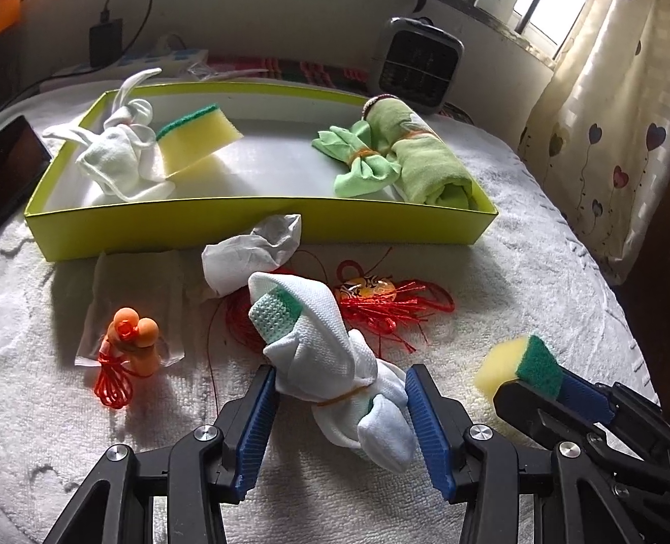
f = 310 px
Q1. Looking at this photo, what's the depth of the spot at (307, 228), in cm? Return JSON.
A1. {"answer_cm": 15.7}

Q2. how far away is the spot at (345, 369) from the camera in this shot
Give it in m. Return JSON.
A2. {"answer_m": 0.101}

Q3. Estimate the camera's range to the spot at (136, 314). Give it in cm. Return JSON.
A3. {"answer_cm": 9.5}

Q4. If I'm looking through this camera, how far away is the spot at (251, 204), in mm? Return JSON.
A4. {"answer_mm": 132}

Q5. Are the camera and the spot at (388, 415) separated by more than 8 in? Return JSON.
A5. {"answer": false}

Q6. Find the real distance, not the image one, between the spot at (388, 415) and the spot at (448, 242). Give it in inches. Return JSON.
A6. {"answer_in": 5.4}

